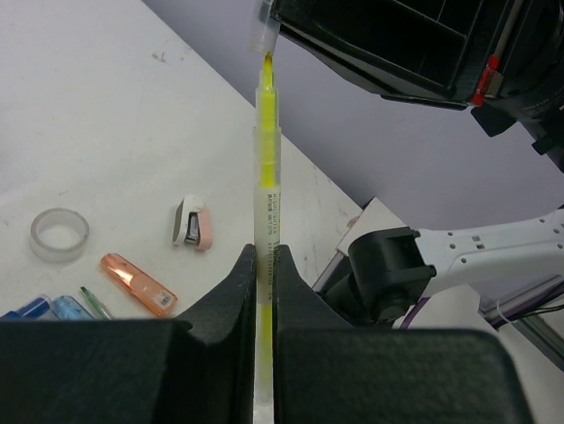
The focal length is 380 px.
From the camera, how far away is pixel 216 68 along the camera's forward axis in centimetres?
76.0

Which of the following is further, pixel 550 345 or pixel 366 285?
pixel 550 345

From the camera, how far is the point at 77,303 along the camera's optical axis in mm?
338

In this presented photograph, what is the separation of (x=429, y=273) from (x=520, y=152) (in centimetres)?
33.8

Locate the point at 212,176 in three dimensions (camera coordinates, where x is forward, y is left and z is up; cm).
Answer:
(53.9, 9.8, 5.1)

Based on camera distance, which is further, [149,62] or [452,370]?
[149,62]

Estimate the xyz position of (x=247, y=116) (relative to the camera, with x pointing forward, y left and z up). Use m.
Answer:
(0.679, 0.062, 0.171)

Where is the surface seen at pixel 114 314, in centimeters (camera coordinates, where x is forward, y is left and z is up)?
(35.6, 15.8, -9.7)

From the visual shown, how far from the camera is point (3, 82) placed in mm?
447

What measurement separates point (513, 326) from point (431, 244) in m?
0.463

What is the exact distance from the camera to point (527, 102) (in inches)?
8.53

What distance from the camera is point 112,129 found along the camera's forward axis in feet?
1.617

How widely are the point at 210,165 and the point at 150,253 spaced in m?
0.183

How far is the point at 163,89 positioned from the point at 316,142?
0.967ft

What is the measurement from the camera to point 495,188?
622mm

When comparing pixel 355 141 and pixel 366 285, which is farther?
pixel 355 141

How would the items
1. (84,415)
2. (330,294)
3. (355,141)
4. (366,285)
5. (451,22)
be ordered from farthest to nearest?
1. (355,141)
2. (330,294)
3. (366,285)
4. (451,22)
5. (84,415)

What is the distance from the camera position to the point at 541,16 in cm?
17.0

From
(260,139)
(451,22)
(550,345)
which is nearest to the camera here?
(260,139)

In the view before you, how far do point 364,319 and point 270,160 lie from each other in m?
0.336

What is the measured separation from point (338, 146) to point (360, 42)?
58.6 centimetres

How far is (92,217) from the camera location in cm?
40.4

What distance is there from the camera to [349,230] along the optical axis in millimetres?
629
